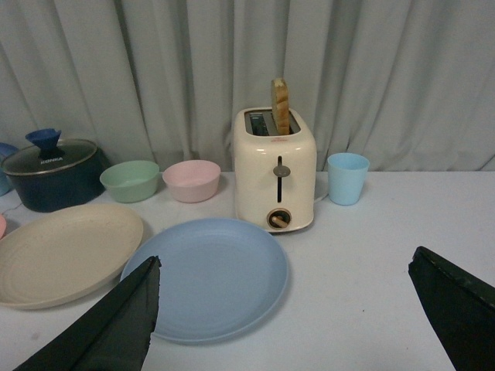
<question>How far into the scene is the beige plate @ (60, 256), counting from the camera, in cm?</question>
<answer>47 cm</answer>
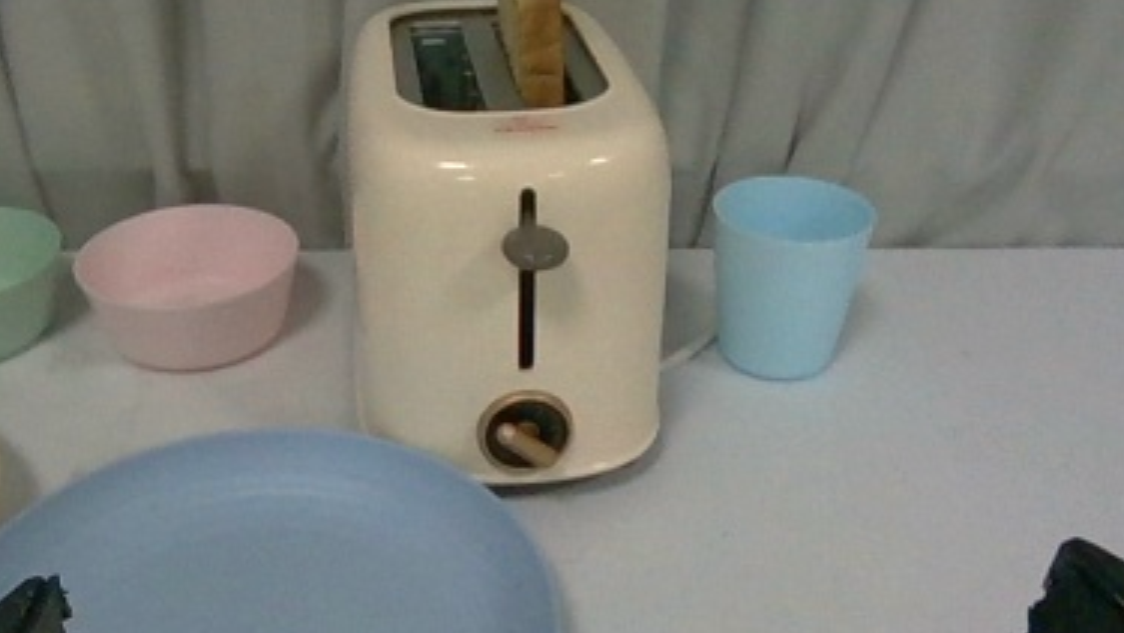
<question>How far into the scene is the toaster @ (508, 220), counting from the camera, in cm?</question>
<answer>45 cm</answer>
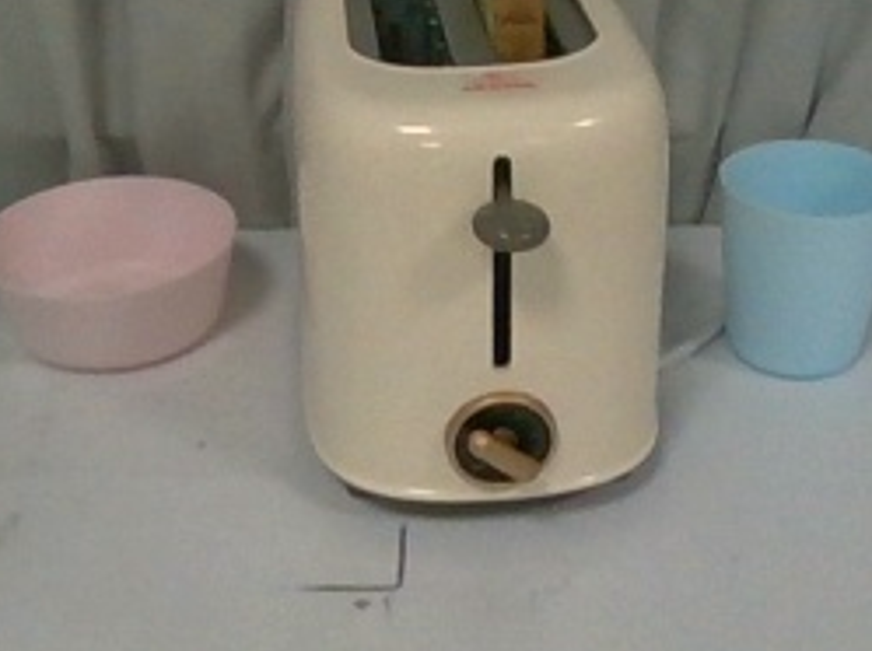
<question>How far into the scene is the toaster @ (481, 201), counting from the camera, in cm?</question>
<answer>45 cm</answer>
